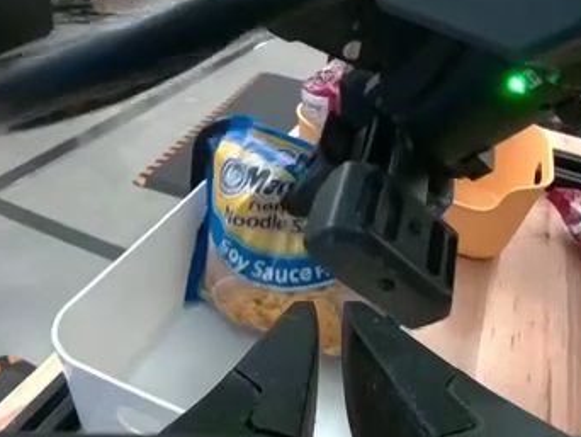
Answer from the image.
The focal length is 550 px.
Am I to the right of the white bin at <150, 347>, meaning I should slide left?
Yes

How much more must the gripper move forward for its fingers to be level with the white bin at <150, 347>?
~17.6 centimetres

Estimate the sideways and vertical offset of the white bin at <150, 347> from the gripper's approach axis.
Left 8.7 centimetres and down 11.4 centimetres

